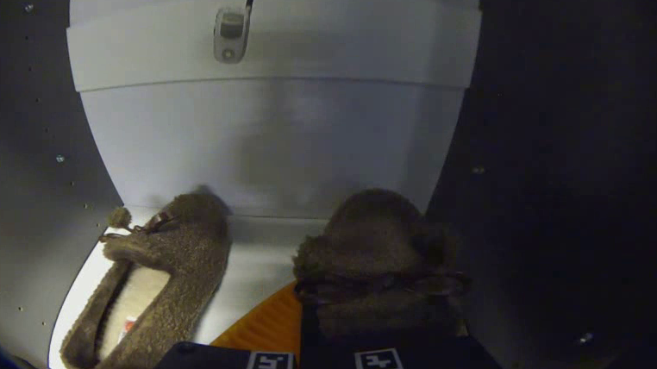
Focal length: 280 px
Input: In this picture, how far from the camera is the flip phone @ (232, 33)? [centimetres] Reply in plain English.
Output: The distance between the lens and the flip phone @ (232, 33) is 15.5 centimetres.
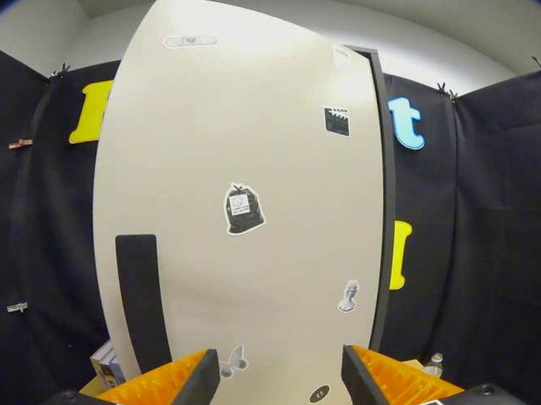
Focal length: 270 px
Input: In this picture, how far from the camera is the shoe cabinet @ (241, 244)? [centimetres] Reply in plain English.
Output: The distance between the lens and the shoe cabinet @ (241, 244) is 24.3 centimetres.
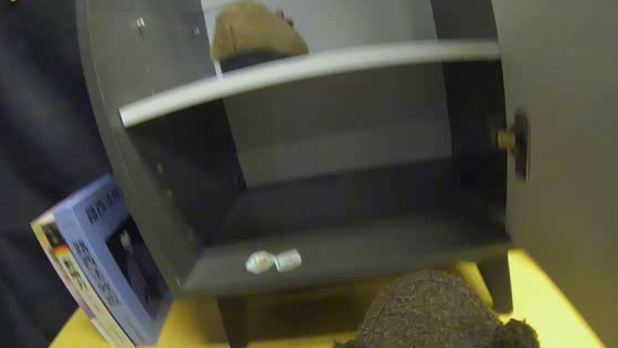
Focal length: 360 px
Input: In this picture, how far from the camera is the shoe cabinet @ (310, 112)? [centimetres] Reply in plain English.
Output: The distance between the lens and the shoe cabinet @ (310, 112) is 57.3 centimetres.
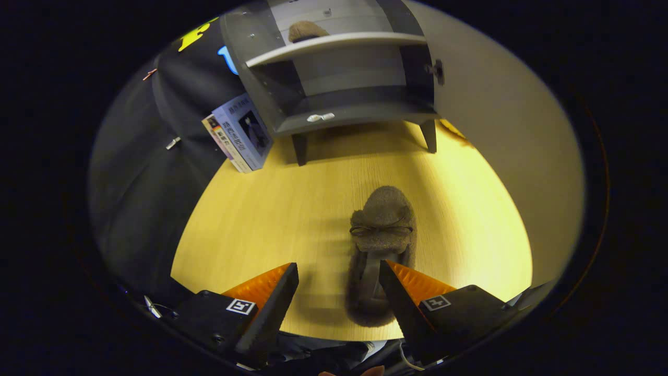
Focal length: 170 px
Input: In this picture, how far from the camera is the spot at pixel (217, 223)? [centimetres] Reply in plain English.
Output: The distance between the lens and the spot at pixel (217, 223) is 36.8 centimetres.
